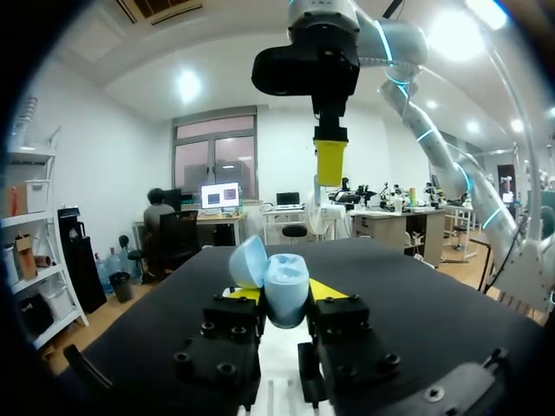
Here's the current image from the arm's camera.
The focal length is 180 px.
Compute the depth of the spot at (x=330, y=286) in camera coordinates. (in inches) In camera coordinates, the spot at (x=330, y=286) has a depth of 13.4 in.
Tell me how far into the scene the spot at (x=203, y=252) sits, measured from the camera. (in inches) Measured from the camera, the spot at (x=203, y=252) is 24.3 in away.
Taking depth into account, what's the distance between the spot at (x=330, y=286) and the spot at (x=226, y=287), in inches? The spot at (x=226, y=287) lies at a distance from the spot at (x=330, y=286) of about 8.6 in.
